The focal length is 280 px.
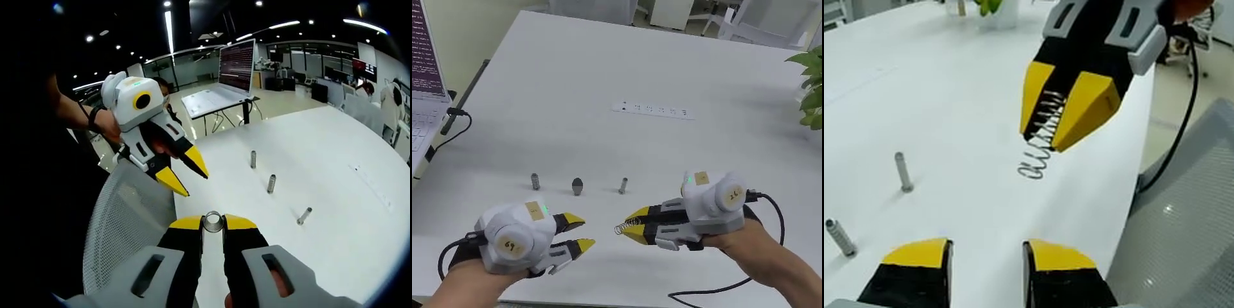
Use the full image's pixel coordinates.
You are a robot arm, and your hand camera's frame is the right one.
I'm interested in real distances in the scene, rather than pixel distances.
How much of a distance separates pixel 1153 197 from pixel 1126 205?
40 millimetres

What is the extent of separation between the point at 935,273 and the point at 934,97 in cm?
46.4

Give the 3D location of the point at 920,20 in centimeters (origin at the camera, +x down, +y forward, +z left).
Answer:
(-52.0, 93.3, 42.1)

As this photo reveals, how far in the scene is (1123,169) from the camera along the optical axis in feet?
1.278

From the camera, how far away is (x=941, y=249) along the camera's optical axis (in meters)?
0.096

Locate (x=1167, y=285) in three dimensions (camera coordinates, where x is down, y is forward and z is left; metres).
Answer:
(0.140, 0.241, -0.148)

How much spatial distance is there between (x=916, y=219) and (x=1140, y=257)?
26.0 centimetres

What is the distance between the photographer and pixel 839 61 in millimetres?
613

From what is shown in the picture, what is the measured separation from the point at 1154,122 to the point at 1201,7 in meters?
2.043

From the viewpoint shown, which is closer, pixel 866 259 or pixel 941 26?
pixel 866 259

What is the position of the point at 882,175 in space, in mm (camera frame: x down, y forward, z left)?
(33, 337, 196)

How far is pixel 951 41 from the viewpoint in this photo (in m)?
0.746

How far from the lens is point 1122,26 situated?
0.481 feet

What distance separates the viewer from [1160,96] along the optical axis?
2.398m

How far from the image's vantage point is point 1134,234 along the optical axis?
0.318 meters

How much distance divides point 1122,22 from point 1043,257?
0.446 feet

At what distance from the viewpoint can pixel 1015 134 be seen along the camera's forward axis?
1.419 ft

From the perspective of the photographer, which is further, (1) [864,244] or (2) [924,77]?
(2) [924,77]

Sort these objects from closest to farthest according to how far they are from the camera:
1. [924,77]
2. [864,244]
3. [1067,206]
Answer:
1. [864,244]
2. [1067,206]
3. [924,77]

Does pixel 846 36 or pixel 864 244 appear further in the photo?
pixel 846 36

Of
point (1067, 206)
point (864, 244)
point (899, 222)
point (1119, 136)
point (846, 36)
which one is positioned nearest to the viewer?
point (864, 244)

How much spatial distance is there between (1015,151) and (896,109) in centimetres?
23.7

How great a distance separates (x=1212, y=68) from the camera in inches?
124.68
